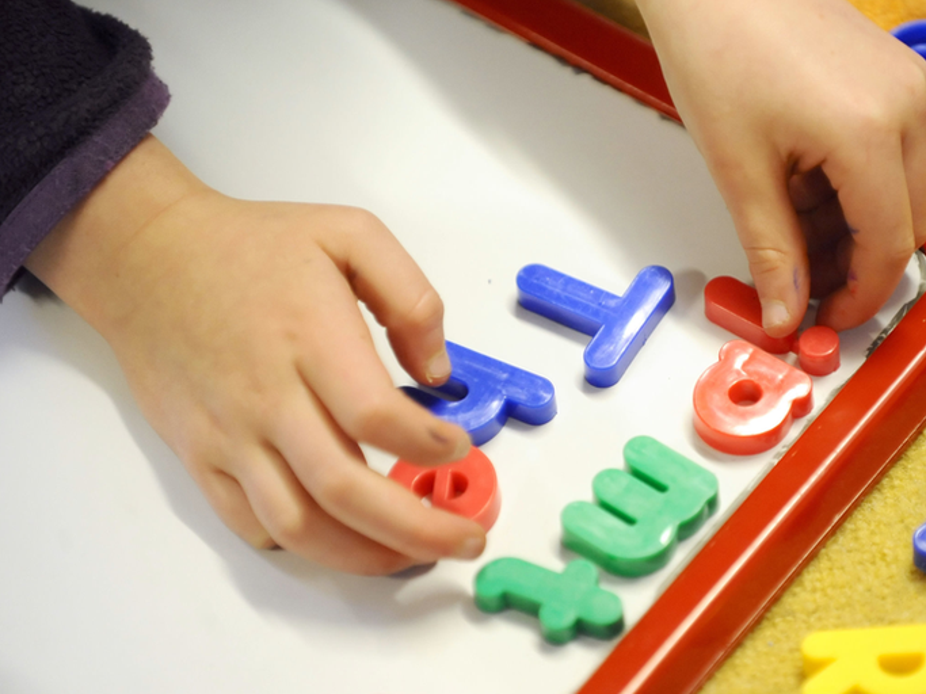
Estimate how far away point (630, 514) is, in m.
0.675
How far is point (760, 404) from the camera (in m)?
0.689
